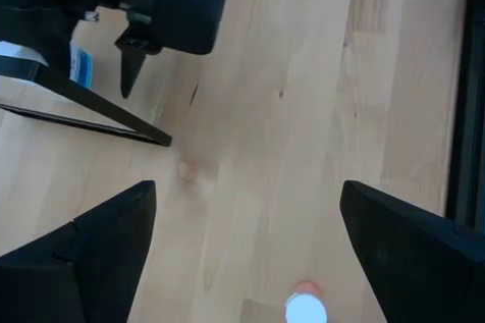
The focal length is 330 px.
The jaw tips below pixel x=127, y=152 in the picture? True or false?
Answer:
true
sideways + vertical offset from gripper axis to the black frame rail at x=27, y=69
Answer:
left by 108 millimetres and up by 33 millimetres
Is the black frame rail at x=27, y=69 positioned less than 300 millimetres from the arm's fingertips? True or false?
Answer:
true
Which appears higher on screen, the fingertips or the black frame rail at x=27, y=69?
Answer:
the black frame rail at x=27, y=69
